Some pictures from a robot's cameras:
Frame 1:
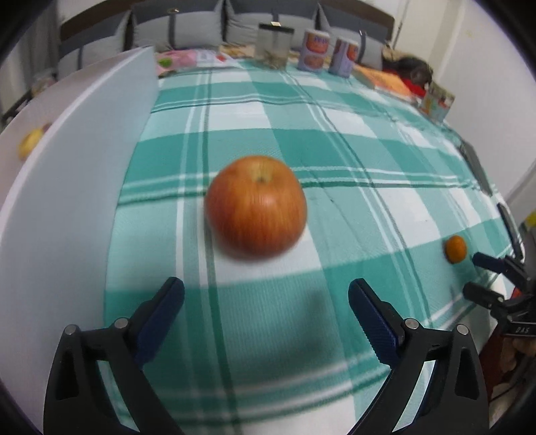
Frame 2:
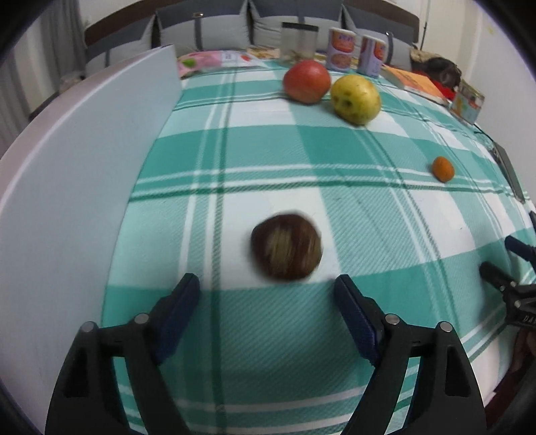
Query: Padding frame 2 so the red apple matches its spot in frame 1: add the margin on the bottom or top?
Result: top
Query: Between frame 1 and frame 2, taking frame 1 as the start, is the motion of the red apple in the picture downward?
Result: no
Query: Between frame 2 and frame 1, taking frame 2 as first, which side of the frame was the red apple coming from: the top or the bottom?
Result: the top
